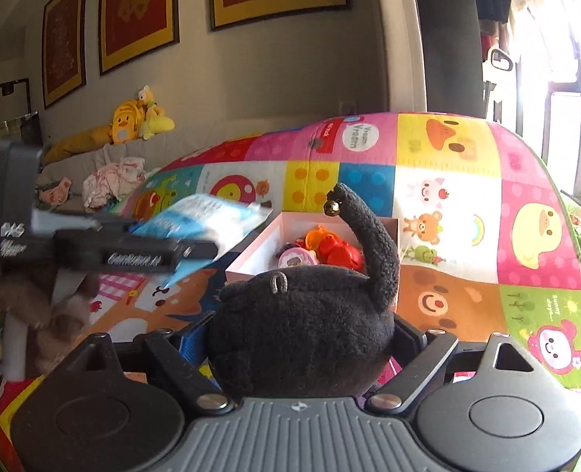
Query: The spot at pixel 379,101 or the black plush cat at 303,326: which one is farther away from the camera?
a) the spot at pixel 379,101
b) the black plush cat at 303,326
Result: a)
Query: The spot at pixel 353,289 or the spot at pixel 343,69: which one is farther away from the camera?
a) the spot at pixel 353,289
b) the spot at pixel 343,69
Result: b)
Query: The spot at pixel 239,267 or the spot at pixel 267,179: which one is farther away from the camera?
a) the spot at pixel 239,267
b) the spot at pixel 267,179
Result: b)
